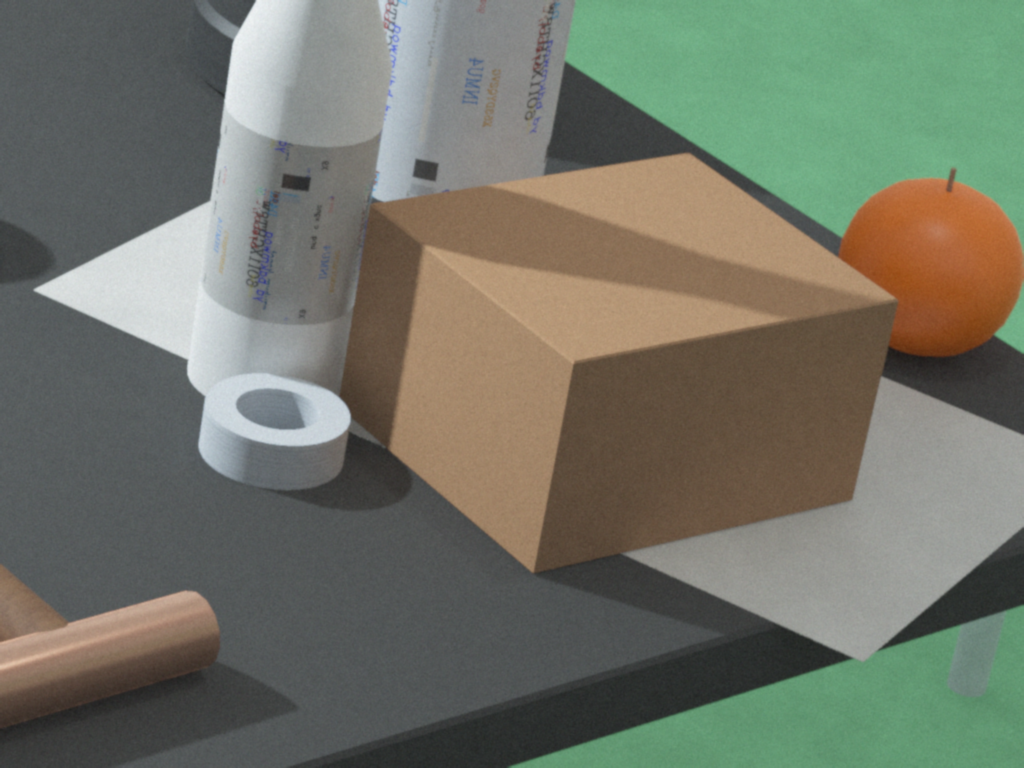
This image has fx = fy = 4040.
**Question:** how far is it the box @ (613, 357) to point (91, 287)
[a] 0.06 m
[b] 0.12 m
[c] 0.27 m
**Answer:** [c] 0.27 m

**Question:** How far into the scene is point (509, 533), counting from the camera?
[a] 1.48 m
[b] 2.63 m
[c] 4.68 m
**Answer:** [a] 1.48 m

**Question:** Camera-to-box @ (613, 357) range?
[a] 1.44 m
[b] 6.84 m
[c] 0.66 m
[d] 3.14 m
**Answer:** [a] 1.44 m

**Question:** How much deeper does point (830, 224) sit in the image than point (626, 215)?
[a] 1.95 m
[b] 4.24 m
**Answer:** [a] 1.95 m

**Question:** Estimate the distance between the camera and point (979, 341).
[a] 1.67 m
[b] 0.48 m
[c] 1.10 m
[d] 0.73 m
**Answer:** [a] 1.67 m

